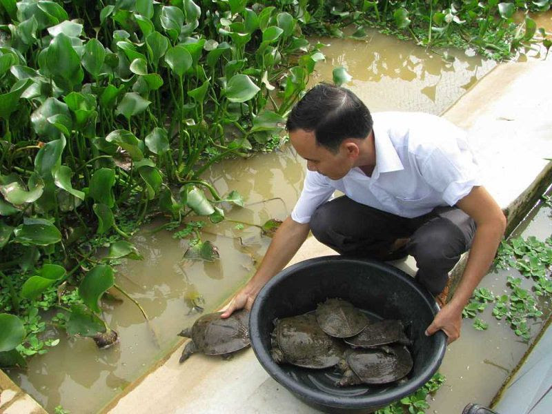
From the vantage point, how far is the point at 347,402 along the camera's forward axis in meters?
1.54

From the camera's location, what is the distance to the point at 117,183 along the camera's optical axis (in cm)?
273

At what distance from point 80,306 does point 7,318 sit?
0.37 m

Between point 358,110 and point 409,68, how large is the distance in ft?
8.99

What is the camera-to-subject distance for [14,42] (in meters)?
2.71

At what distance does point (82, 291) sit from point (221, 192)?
3.67 feet

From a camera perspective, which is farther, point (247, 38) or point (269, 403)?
point (247, 38)

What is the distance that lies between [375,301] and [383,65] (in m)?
2.60

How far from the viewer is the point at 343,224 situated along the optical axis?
6.63 ft

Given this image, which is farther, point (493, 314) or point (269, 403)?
point (493, 314)

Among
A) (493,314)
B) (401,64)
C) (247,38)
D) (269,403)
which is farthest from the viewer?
(401,64)

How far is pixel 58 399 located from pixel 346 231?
1.27 m

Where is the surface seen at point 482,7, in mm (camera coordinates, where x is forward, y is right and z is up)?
(4480, 1694, 1631)

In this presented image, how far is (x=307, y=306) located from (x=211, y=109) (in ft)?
5.92

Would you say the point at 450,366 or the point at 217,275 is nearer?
the point at 450,366

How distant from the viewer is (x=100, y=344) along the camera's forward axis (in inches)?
87.3

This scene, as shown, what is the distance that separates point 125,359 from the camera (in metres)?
2.21

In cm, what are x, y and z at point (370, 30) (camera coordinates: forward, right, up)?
(454, 78, 147)

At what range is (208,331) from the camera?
6.68ft

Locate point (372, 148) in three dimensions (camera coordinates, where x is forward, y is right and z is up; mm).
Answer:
(1725, 304, 186)

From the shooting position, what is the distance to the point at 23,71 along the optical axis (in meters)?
2.47

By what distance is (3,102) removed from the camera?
7.09 feet

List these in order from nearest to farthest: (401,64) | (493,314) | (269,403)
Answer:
(269,403), (493,314), (401,64)
